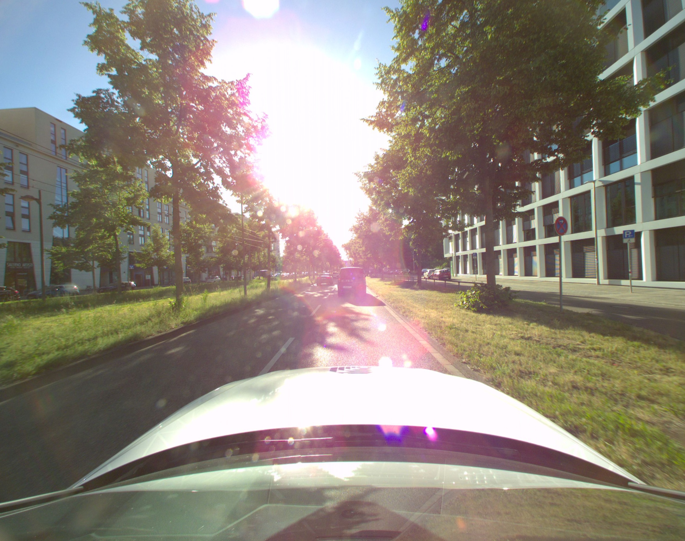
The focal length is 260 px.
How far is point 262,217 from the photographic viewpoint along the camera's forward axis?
1629 cm

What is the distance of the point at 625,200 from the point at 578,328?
17268 mm

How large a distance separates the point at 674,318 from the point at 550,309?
2.75 metres

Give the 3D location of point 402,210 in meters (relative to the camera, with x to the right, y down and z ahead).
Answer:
(3.43, -3.62, 16.08)

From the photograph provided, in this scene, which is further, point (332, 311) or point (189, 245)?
point (189, 245)

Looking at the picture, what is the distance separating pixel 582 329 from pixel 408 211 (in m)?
11.9

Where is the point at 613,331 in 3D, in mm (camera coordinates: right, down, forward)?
(5726, 1320, 5508)

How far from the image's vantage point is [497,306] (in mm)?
8241

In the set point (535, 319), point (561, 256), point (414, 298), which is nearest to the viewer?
point (535, 319)

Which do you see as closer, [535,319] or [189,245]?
[535,319]

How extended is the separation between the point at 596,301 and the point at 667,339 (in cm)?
784

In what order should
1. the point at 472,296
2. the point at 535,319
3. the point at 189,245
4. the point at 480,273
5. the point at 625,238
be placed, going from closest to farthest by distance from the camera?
the point at 535,319 < the point at 472,296 < the point at 625,238 < the point at 189,245 < the point at 480,273

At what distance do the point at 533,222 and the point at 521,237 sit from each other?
78.7 inches

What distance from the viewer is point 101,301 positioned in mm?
15349

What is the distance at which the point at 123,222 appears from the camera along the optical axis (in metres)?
18.5

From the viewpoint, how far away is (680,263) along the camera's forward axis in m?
13.6

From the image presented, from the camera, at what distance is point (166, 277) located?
59.3 meters

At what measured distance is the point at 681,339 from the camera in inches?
200

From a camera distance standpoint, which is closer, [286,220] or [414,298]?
[414,298]

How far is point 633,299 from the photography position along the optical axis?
11.3 metres

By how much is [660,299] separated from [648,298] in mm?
338

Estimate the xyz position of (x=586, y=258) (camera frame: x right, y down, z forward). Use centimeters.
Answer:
(1769, -78, 1898)

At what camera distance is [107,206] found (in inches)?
666
